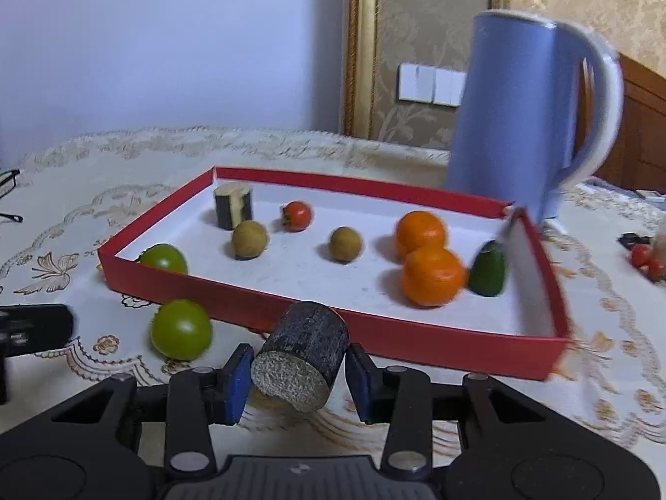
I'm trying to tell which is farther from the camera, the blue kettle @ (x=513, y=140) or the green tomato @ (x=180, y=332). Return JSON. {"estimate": "blue kettle"}
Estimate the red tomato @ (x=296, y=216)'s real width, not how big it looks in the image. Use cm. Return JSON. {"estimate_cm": 2.6}
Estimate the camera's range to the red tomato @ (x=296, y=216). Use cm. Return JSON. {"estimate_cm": 31.5}
